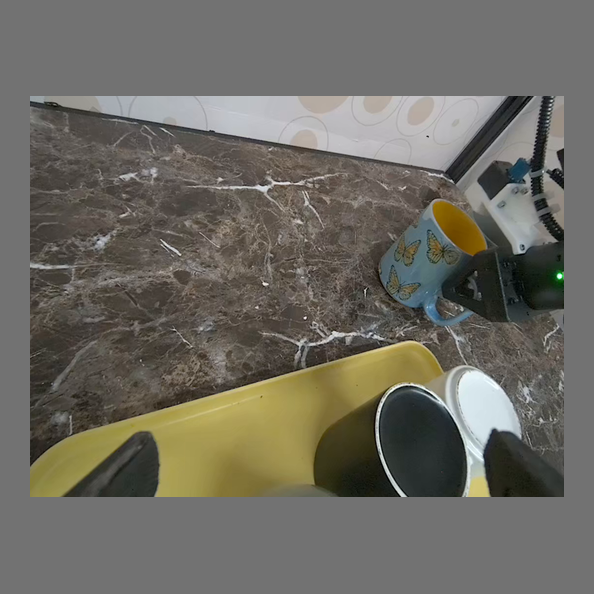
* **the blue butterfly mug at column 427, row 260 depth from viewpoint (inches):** 14.7
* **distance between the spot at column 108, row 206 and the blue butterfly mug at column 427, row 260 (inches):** 13.8
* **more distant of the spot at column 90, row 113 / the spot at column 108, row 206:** spot at column 90, row 113
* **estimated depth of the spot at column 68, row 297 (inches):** 11.5
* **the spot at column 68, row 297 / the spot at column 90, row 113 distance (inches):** 10.3
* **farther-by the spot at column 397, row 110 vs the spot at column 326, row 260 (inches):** 6.3
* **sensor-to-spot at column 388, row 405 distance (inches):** 9.2
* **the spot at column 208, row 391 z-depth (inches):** 11.6
